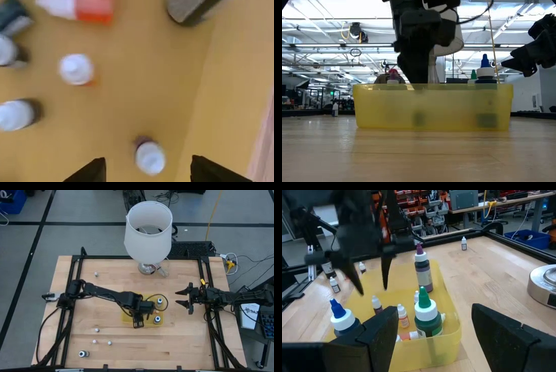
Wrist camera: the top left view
what move, relative to the hand itself, reaches the orange cap near 76,9
In cm, please. left by 4.1, up by 7.6, forward by 5.5
Please find the distance between the white cap near 150,157 and the gripper's fingertips. In cm, please. Number only. 2.8
